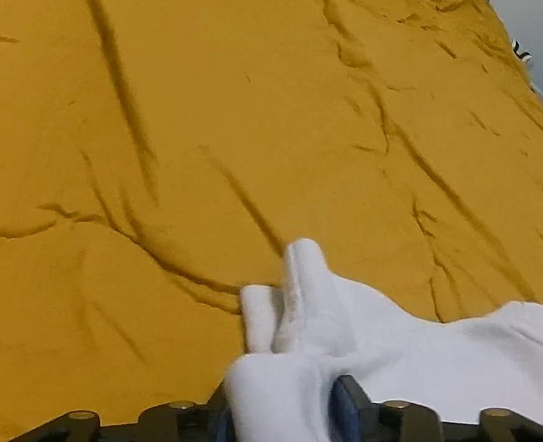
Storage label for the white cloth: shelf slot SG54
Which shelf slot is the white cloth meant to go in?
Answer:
The white cloth should go in shelf slot SG54.
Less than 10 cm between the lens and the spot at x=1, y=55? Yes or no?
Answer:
No.
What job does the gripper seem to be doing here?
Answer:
Handling or folding white cloth.
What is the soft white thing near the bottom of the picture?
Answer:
It looks like a piece of white fabric, perhaps a garment or a towel.
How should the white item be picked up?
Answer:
Pinch a fold gently and lift slowly.
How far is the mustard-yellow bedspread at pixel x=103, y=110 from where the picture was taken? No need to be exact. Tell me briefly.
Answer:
The distance from the camera to the mustard-yellow bedspread at pixel x=103, y=110 is 24 cm.
